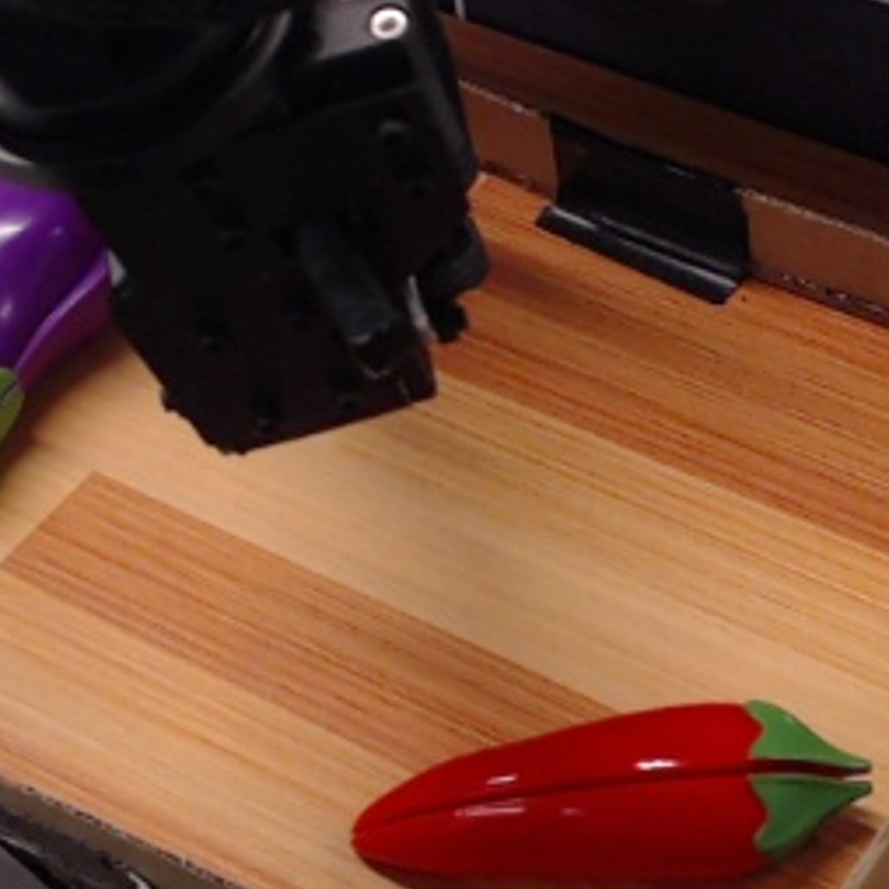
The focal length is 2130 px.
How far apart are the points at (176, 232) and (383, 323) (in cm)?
3.7
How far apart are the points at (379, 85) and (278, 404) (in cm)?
6.7
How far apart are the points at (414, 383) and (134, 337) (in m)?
0.047
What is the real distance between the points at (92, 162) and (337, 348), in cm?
6.1
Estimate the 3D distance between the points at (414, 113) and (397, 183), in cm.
1.4
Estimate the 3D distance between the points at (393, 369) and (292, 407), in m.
0.016
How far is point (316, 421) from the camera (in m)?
0.314
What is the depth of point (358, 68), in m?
0.254
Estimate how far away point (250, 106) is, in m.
0.246
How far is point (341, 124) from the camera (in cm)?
25.7
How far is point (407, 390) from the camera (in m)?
0.320
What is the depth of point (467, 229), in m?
0.282
